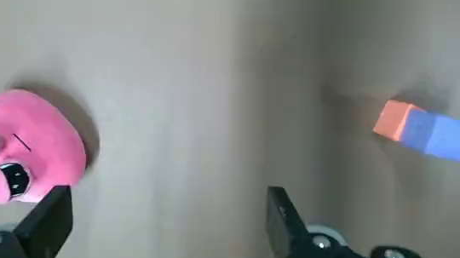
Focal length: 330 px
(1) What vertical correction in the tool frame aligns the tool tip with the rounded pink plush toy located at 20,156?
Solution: 8.8 cm down
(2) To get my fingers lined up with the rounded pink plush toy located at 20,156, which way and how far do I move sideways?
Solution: 23.1 cm to the left
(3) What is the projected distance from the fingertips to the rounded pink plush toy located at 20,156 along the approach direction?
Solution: 29.0 cm
